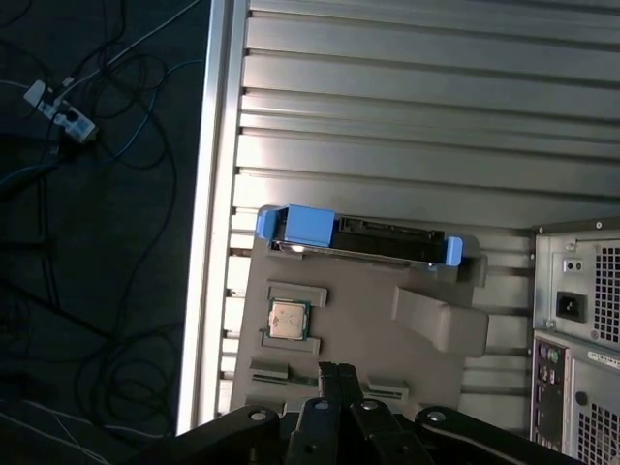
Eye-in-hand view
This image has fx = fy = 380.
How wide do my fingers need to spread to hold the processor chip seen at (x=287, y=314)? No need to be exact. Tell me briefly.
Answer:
The processor chip seen at (x=287, y=314) is approximately 0.04 m in width.
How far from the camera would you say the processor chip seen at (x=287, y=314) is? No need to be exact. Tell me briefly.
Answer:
Looking through the camera, the processor chip seen at (x=287, y=314) is about 0.35 m away.
